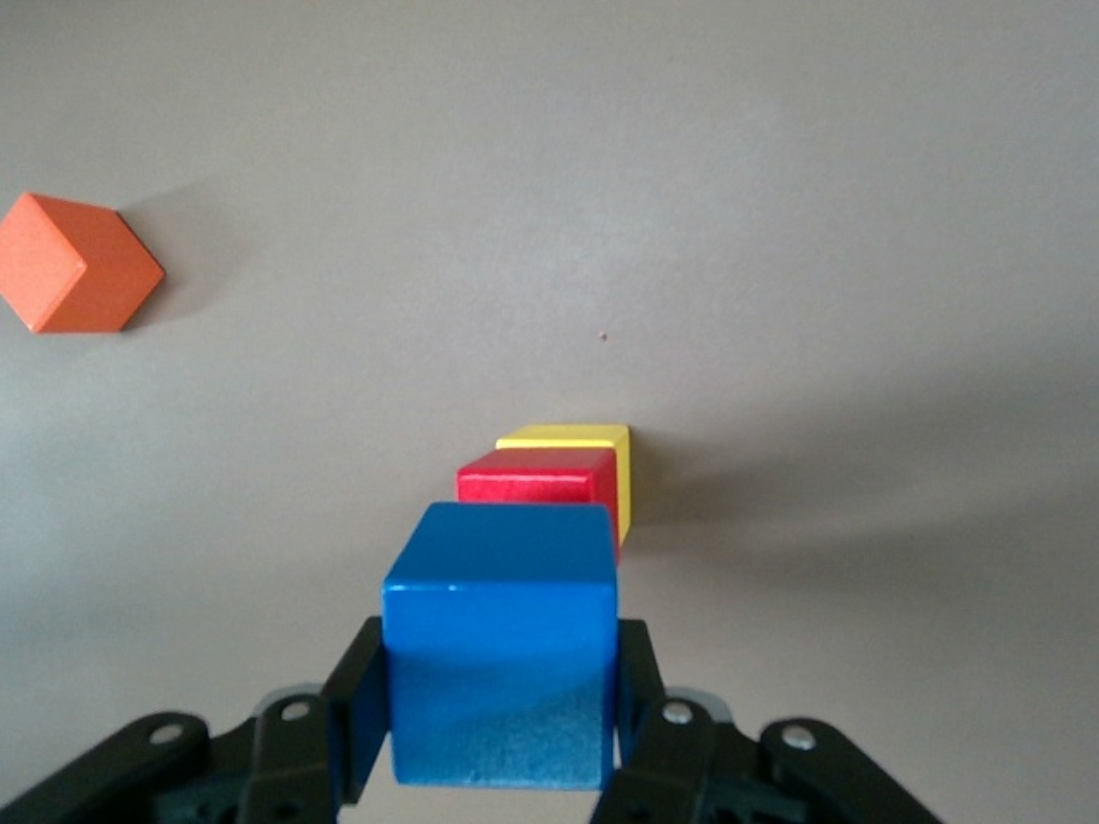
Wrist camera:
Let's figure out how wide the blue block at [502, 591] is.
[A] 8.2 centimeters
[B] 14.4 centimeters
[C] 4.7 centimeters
C

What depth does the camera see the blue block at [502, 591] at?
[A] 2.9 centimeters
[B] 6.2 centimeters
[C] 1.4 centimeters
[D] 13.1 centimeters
D

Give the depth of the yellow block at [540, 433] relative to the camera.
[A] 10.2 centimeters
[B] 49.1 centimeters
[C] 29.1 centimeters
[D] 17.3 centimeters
C

